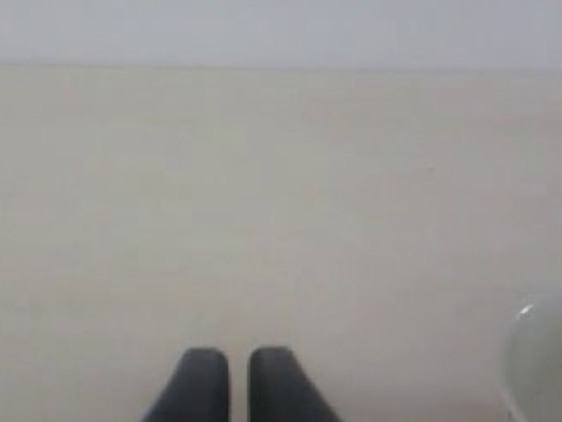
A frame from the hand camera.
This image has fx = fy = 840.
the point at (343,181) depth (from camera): 53.2 centimetres
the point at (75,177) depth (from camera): 52.0 centimetres
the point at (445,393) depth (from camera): 37.7 centimetres
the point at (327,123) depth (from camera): 60.0 centimetres
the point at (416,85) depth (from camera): 65.8 centimetres
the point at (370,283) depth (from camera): 44.2 centimetres
